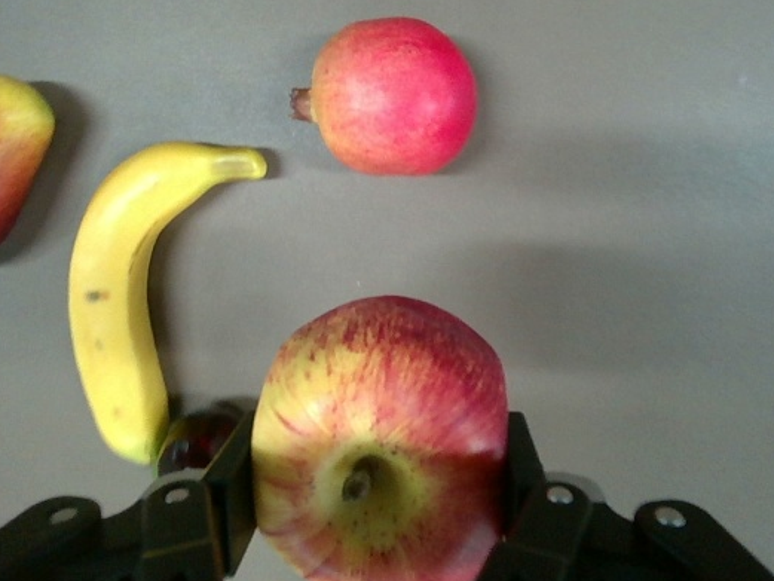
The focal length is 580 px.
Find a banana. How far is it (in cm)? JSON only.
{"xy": [121, 293], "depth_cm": 30.1}
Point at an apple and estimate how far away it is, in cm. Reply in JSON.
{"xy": [379, 439], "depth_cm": 13.2}
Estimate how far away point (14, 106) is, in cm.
28.3
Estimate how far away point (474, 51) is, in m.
0.30
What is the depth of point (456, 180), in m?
0.32
